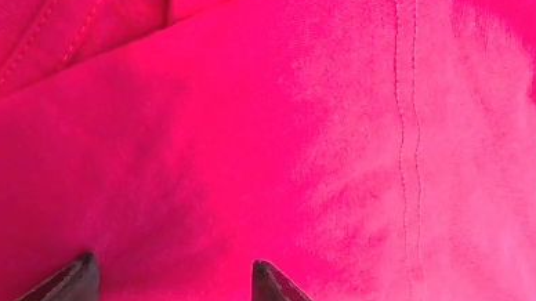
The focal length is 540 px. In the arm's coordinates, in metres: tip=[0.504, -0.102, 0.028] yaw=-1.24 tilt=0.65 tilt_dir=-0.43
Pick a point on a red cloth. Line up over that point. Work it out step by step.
Red cloth: at (398, 123)
Going straight down, the gripper lands at: (163, 262)
Gap right in the image ≈ 0.084 m
Gap up in the image ≈ 0.029 m
Image right, in the arm's axes = (cos(yaw), sin(yaw)) = (cos(-1.24), sin(-1.24)) = (0.325, -0.946)
Image up, in the arm's axes = (-sin(yaw), cos(yaw)) = (0.946, 0.325)
Move = gap right × image right + gap up × image up = 0.084 × (0.325, -0.946) + 0.029 × (0.946, 0.325) = (0.055, -0.070) m
Target = tip + move = (0.504, -0.102) + (0.055, -0.070) = (0.559, -0.172) m
Distance to move = √(0.055² + (-0.070)²) = 0.089 m
Already lined up (within 0.02 m)? 0.089 ≥ 0.02, so no
